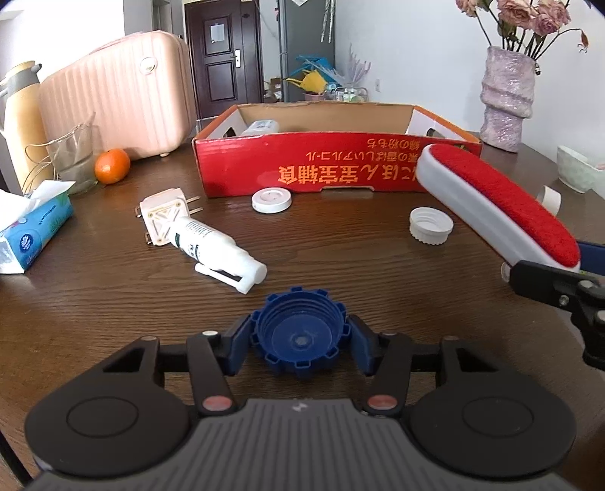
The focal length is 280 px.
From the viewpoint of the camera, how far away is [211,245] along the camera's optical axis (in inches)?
7.85

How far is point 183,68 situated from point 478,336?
1.837 ft

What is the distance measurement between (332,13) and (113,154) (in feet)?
9.55

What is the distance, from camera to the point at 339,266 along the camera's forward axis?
216 mm

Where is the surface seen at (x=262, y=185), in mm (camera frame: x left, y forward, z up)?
(41, 299, 72)

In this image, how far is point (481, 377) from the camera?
2.42 inches

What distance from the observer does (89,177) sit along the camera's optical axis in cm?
37.0

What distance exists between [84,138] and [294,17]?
280.3 cm

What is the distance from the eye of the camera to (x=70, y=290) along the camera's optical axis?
196 mm

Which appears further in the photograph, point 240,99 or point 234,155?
point 240,99

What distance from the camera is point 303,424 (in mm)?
52

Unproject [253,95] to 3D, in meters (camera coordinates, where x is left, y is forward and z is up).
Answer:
(0.778, 4.081, 2.557)

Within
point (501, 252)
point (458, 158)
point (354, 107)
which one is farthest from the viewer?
point (354, 107)

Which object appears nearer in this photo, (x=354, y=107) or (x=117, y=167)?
(x=117, y=167)

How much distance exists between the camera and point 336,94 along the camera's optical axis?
1759mm

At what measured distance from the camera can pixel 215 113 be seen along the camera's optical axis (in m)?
4.18

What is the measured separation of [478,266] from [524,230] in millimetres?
104

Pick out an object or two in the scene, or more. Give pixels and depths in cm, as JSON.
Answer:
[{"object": "white cap", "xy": [431, 226], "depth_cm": 22.9}, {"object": "flat white lid", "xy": [271, 199], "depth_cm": 28.0}, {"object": "white plug", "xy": [163, 215], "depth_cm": 22.9}, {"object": "white spray bottle", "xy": [216, 251], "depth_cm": 19.7}, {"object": "box", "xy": [340, 170], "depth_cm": 28.9}, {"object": "blue ridged bottle cap", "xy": [299, 336], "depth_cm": 14.7}]
